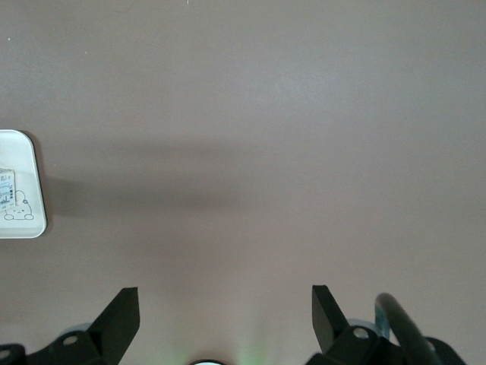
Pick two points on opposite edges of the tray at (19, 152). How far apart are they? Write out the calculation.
Actual size ≈ 21.8 cm
Edges: (23, 133), (23, 238)
Size in the image = 238 − 133 = 105 px
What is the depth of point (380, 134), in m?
0.556
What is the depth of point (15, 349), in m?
0.098
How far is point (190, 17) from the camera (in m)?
0.509
